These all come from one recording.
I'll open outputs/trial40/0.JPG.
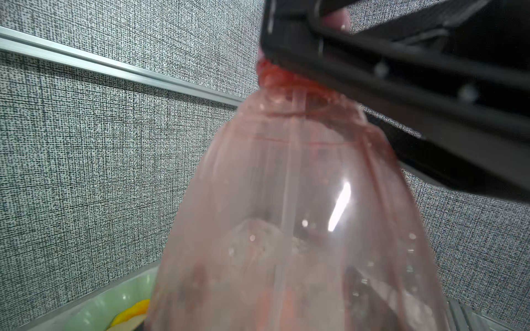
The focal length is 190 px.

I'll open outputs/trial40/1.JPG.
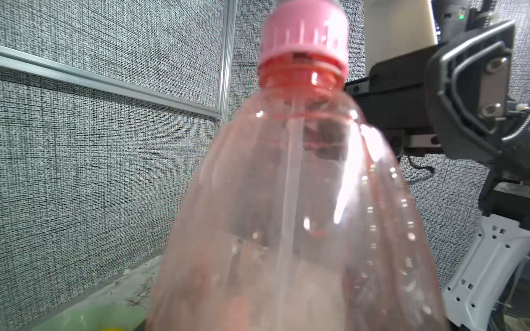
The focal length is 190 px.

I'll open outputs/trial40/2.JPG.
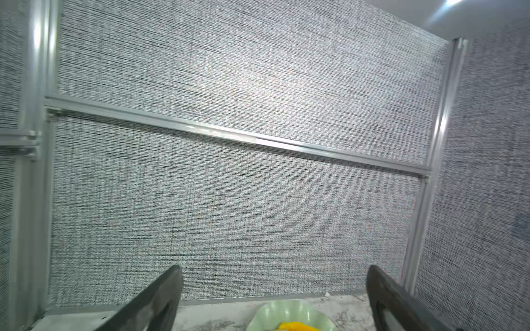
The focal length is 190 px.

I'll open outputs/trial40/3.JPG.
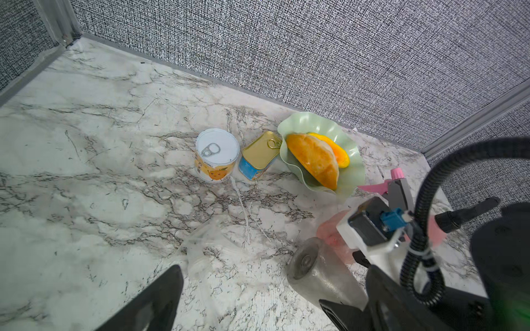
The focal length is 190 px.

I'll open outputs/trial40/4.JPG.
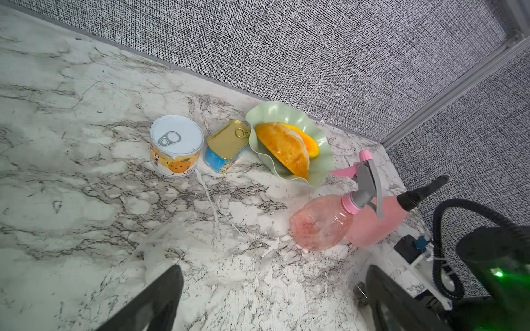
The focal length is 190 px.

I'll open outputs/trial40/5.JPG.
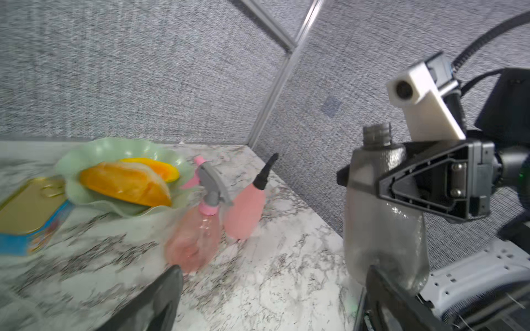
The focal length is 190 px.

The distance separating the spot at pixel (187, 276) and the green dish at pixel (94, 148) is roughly 29.8 cm.
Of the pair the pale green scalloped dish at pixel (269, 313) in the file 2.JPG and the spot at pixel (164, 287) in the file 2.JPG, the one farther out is the pale green scalloped dish at pixel (269, 313) in the file 2.JPG.
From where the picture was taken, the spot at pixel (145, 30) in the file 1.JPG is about 47.1 cm away.
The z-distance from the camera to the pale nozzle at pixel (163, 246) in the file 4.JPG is 24.4 cm.
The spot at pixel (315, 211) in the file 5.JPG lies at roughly 80.8 cm from the camera.
